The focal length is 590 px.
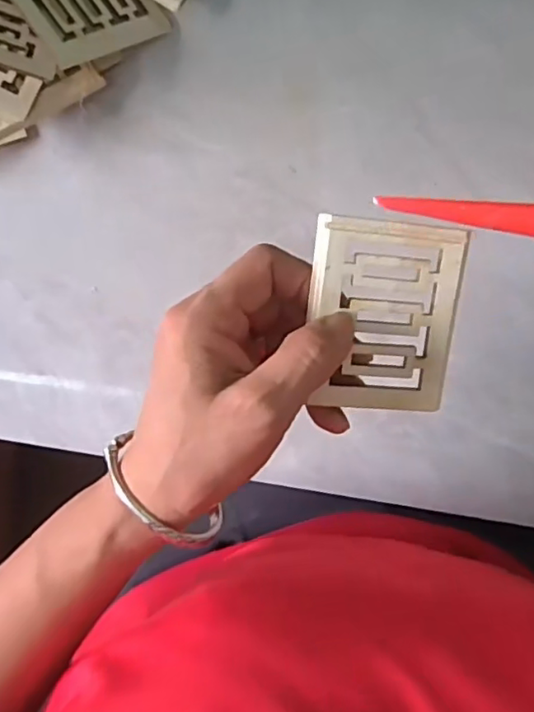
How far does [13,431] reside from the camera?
38.7 centimetres

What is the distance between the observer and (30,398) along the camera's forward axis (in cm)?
38.4

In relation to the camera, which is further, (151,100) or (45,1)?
(151,100)

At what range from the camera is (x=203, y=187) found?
0.38 metres

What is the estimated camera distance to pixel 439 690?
21.6cm

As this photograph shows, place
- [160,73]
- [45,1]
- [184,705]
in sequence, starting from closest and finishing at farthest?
[184,705], [45,1], [160,73]

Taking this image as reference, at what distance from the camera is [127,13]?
0.35 metres

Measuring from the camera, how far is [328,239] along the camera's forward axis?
23.5cm

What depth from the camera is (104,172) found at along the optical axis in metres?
0.37

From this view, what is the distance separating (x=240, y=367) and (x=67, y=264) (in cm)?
19.7

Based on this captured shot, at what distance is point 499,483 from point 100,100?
14.30 inches

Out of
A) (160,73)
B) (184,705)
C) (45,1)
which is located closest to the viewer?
(184,705)

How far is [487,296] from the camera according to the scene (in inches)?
14.89

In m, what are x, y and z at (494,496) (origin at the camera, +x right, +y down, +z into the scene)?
(0.153, 0.093, 0.395)

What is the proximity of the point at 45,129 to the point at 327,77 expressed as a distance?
0.605ft

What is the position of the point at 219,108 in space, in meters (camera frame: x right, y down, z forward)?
(-0.031, -0.162, 0.373)

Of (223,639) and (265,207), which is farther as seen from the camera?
(265,207)

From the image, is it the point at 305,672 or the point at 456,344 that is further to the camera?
the point at 456,344

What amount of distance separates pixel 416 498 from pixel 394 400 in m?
0.15

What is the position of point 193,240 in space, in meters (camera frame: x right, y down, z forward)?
(-0.048, -0.076, 0.378)

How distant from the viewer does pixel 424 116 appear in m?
0.37

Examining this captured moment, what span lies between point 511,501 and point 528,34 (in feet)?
1.03

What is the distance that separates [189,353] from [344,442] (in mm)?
197
